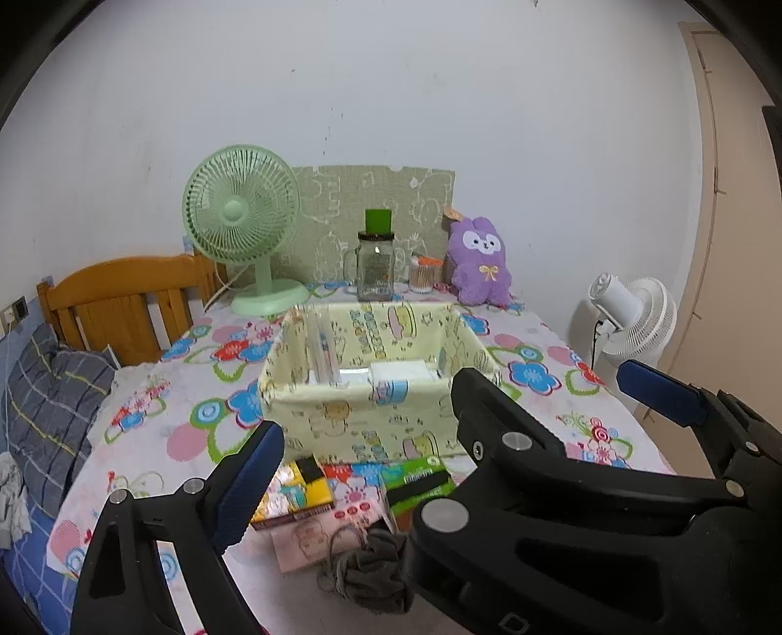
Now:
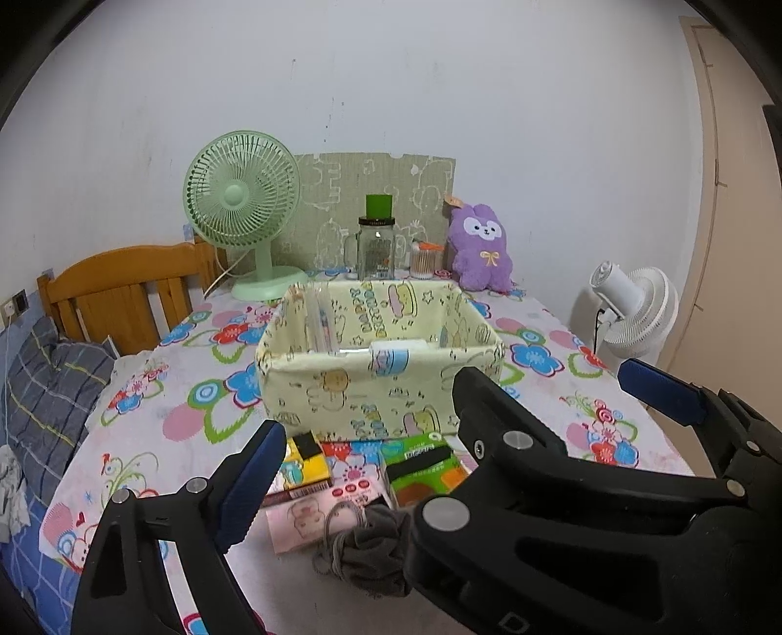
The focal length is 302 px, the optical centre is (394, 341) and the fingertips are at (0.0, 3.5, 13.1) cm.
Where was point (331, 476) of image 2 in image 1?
[333, 499]
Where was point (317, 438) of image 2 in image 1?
[319, 461]
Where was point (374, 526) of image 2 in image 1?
[375, 551]
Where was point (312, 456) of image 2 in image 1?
[315, 480]
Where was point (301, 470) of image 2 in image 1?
[304, 494]
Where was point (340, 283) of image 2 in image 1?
[340, 304]
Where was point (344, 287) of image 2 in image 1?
[344, 310]
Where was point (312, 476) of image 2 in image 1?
[315, 500]
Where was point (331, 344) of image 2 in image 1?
[332, 367]
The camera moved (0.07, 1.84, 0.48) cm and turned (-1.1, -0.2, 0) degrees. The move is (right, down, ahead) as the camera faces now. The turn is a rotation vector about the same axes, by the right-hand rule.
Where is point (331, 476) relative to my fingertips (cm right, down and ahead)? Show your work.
Same point in image 1: (333, 499)
Lens distortion: too large to triangulate
Depth by eye ≈ 20.6 cm
Right of the camera ≈ -4.7 cm
Down from the camera ≈ 10.1 cm
Offset = (right, down, depth) - fingertips = (-4.7, 10.1, 20.6) - (0.0, 3.5, 13.1) = (-4.7, 6.6, 7.5) cm
Between the fingers? no
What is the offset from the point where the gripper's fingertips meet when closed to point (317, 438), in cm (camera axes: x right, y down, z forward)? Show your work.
Same point in image 1: (319, 461)
Lens distortion: too large to triangulate
Depth by eye ≈ 23.6 cm
Right of the camera ≈ -6.4 cm
Down from the camera ≈ 8.1 cm
Offset = (right, down, depth) - fingertips = (-6.4, 8.1, 23.6) - (0.0, 3.5, 13.1) = (-6.4, 4.6, 10.5) cm
Between the fingers? no
